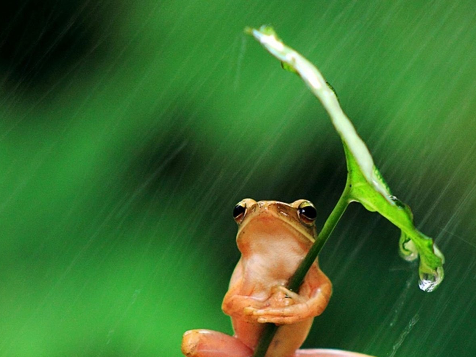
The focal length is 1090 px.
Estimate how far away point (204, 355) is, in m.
0.27
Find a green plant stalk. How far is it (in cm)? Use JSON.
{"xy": [303, 270], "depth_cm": 23.9}
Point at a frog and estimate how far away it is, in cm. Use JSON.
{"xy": [290, 314], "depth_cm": 25.5}
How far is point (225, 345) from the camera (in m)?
0.28
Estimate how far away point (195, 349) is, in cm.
27.5
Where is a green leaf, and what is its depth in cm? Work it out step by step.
Location: (361, 163)
Opposite edges: (269, 26), (437, 282)
Size in pixels = √((437 − 269)² + (282 − 26)²) = 306 px
Actual size ≈ 6.1 cm
Distance from the camera = focal length × actual size / size in pixels = 1090 × 6.1 / 306 = 21.7 cm
